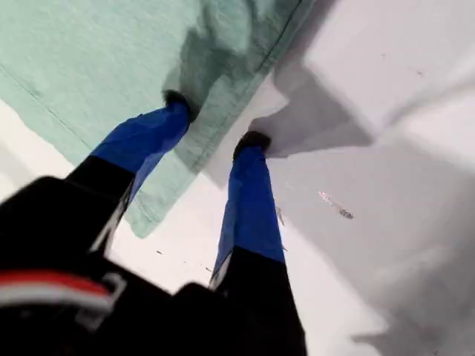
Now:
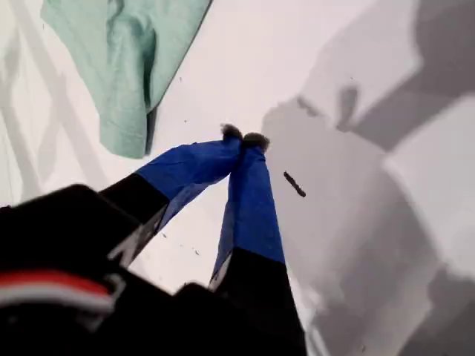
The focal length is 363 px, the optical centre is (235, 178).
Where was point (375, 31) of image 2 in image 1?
[418, 16]
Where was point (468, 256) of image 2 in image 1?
out of view
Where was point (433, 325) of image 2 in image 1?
out of view
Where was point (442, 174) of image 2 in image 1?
out of view
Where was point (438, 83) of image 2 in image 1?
out of view
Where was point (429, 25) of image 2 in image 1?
out of view
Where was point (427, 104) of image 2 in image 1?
out of view
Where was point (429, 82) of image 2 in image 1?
out of view
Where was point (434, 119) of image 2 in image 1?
out of view
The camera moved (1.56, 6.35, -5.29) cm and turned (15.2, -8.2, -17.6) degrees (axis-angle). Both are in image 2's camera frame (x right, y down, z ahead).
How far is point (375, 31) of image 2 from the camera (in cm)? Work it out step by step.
In image 1: (418, 16)
Lens distortion: small
With the camera's turn undone = (418, 16) rotated by (-15.2, 8.2, 17.6) degrees = (503, 182)
Parallax in y = 182 - 31 = 151 px
Pixels from centre = 182 - 178 = 4 px
Depth = (focal length * move down - pixels from centre * move ahead) / parallax = (363 * 6.35 - 4 * (-5.29)) / 151 = (2305.05 - (-21.16)) / 151 = 2326.21 / 151 = 15.4 cm
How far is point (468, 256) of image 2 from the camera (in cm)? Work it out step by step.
In image 1: out of view, so can't triangulate
Depth ≈ 14.2 cm
